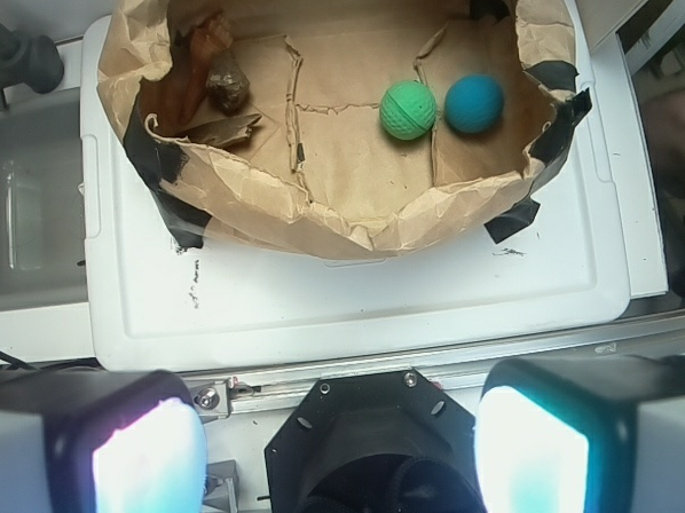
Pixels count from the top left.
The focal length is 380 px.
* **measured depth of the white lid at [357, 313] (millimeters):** 280
